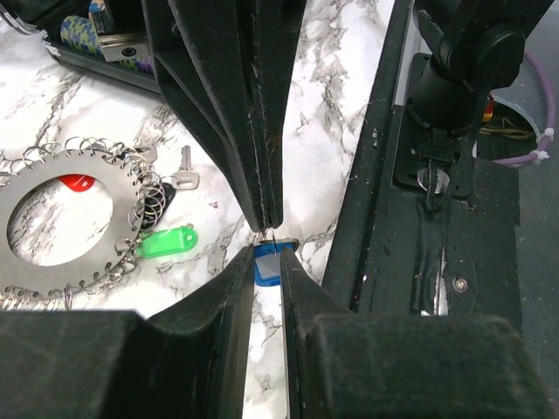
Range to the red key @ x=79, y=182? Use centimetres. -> About 31.0 cm from the camera.
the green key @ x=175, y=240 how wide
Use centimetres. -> Close to 2.0 cm.
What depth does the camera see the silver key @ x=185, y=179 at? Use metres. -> It's roughly 0.315 m from the lens.
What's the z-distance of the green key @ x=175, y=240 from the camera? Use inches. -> Approximately 11.0 in.
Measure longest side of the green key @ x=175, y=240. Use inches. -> Roughly 1.9 in.
